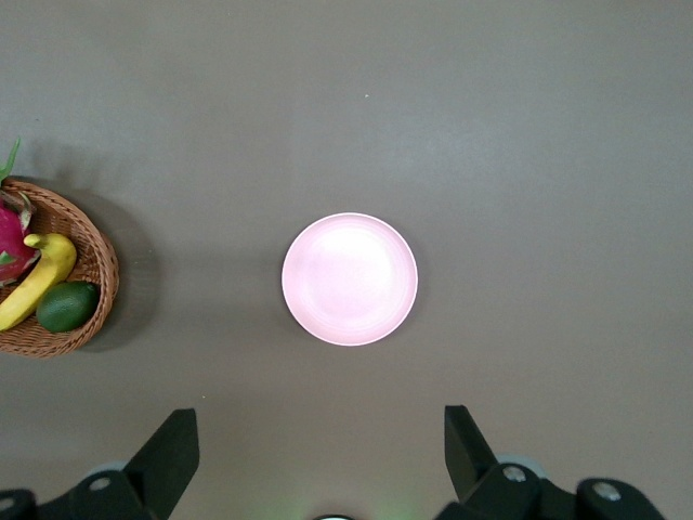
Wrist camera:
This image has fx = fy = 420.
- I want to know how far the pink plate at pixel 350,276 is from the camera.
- 626 millimetres
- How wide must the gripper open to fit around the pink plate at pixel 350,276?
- 197 millimetres
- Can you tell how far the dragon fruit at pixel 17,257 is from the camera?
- 566 millimetres
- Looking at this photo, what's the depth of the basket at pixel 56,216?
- 602 millimetres
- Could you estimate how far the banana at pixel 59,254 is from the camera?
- 577 millimetres
